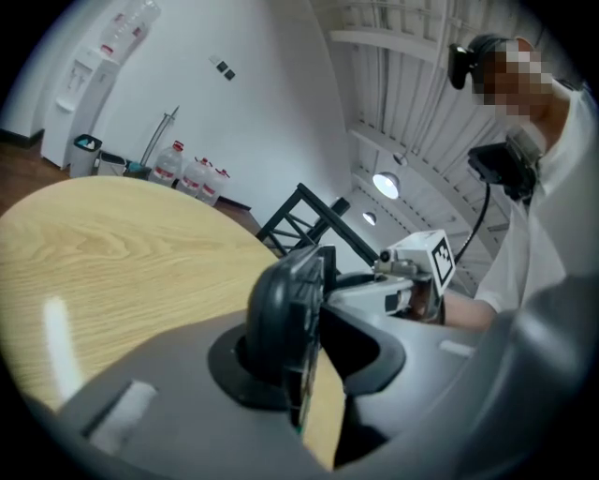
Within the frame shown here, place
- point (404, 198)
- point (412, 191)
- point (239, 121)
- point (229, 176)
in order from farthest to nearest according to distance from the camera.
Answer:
point (404, 198) → point (412, 191) → point (229, 176) → point (239, 121)

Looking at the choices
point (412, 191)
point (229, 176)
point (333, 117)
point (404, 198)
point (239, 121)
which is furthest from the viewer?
point (404, 198)

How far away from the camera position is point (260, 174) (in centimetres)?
206.9

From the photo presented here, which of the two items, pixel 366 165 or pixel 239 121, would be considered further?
pixel 366 165

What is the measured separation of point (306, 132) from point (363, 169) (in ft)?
8.53

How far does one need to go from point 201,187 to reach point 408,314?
6.417 ft

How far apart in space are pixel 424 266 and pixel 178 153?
1.79 m

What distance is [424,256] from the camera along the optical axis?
0.461ft

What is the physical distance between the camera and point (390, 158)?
8.118 ft

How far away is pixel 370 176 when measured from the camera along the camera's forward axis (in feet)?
12.38

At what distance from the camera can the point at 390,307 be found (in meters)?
0.13

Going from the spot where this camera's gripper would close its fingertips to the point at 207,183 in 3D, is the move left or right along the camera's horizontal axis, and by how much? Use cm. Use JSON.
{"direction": "left", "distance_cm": 110.5}

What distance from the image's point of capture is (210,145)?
4.132ft

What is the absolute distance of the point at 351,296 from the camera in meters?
0.13

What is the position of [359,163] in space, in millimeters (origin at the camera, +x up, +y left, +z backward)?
(2205, -1773, -3727)

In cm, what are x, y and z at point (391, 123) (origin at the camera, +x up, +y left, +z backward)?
(193.5, -154.4, -174.1)

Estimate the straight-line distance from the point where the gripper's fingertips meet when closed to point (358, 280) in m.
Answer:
0.13

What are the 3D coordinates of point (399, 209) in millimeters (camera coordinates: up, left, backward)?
(821, -2864, -3558)

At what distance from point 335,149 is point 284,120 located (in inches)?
58.69

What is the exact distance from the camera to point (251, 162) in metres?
1.80

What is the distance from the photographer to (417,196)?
8.823ft

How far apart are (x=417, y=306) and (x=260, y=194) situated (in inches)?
99.96

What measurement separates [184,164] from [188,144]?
220 millimetres

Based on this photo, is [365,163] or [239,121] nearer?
[239,121]

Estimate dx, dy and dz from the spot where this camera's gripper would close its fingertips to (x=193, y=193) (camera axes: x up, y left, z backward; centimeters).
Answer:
(55.9, 122.4, -123.9)
